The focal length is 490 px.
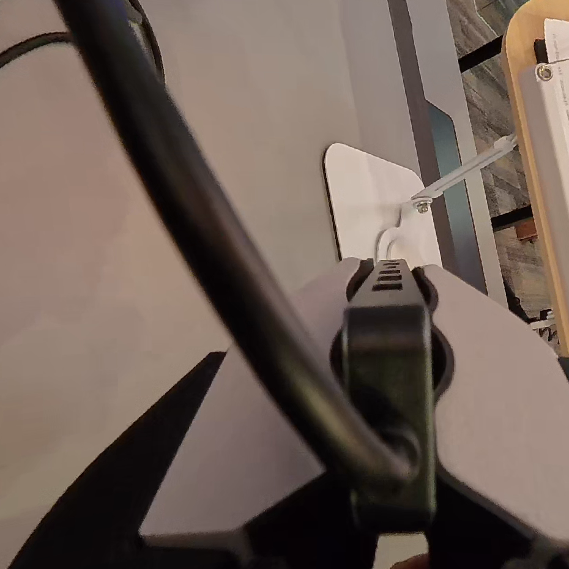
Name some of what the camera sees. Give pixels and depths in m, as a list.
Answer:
- black USB hub (384, 357): 0.056 m

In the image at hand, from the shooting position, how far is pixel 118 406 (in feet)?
0.846

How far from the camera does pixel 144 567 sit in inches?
2.48

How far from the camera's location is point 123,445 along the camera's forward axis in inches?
3.17

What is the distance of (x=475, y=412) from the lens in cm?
7.5

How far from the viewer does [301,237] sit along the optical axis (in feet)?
1.238
